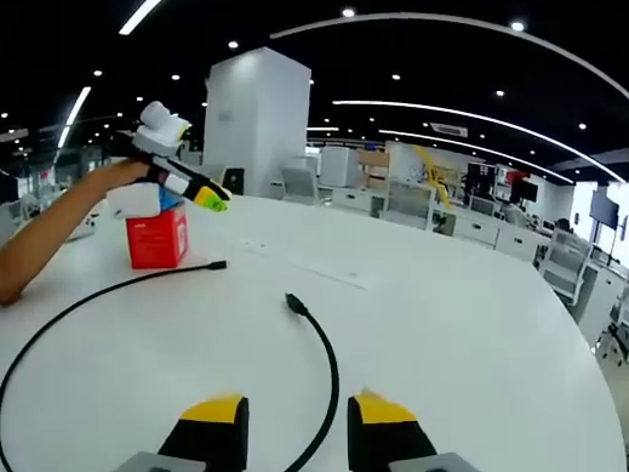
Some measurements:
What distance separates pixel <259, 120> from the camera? 2621 millimeters
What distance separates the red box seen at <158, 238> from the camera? 346 millimeters
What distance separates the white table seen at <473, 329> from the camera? 273 millimeters
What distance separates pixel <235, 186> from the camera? 2714 millimeters
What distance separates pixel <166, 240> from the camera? 352 millimeters
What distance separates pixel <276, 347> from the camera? 221 millimeters
